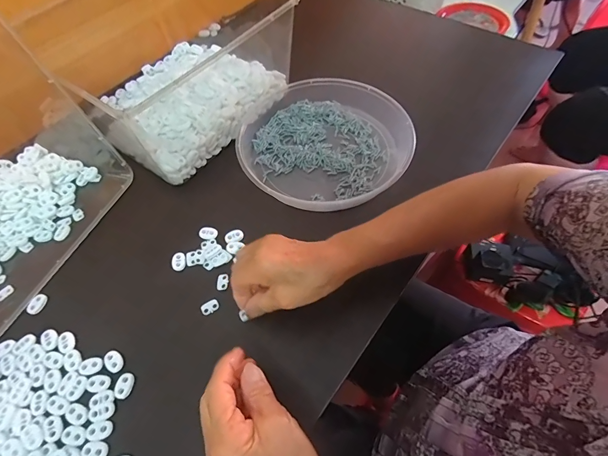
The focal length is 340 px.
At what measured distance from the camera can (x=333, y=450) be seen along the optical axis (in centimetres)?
45.5

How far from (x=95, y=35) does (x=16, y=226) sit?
1.135ft

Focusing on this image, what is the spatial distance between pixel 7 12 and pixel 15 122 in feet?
0.506

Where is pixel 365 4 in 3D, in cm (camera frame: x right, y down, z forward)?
(13.7, -49.9, 75.5)

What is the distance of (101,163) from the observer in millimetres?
484

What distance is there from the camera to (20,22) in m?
0.463

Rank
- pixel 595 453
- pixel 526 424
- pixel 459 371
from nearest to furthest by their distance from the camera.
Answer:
pixel 595 453 → pixel 526 424 → pixel 459 371

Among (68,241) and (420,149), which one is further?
(420,149)

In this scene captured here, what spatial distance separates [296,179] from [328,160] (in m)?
0.053

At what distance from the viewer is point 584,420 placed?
20.9 cm

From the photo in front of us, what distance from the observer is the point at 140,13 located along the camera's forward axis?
0.597 m

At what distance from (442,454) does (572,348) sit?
146mm

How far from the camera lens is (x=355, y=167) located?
466 mm

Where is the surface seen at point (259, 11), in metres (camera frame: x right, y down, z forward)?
(-0.096, -0.471, 0.734)

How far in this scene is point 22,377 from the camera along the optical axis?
33.5 centimetres

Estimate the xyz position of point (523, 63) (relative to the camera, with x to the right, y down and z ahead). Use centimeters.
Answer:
(41.4, -31.0, 63.7)

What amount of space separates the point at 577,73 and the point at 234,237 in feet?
3.949

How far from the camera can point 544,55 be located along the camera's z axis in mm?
609

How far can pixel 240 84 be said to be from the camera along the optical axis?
0.513m

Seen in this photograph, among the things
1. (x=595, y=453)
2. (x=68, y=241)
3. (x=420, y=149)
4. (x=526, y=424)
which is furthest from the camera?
(x=420, y=149)

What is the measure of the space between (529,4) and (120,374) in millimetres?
1794

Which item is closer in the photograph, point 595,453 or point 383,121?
point 595,453

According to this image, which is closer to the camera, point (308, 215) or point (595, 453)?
point (595, 453)
